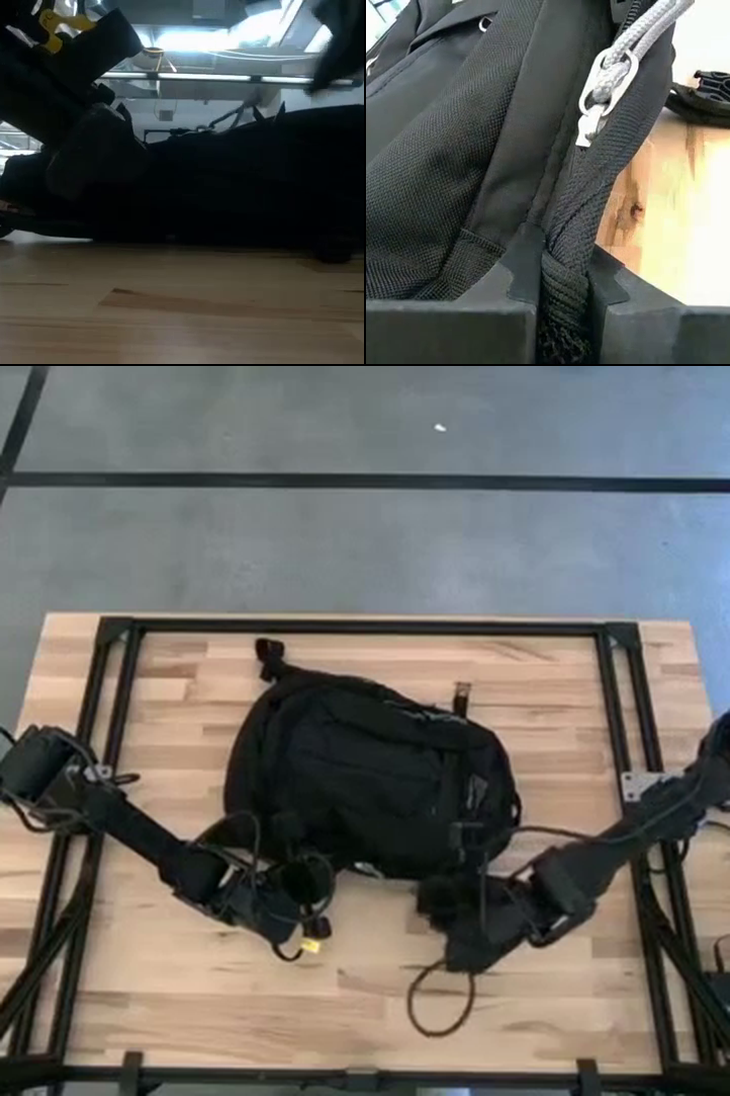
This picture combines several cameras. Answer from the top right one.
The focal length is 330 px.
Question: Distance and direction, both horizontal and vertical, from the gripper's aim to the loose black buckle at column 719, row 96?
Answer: 10.0 cm right and 4.0 cm up, then it's aligned.

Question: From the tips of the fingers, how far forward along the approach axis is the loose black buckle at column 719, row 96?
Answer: Around 9.1 cm to go.

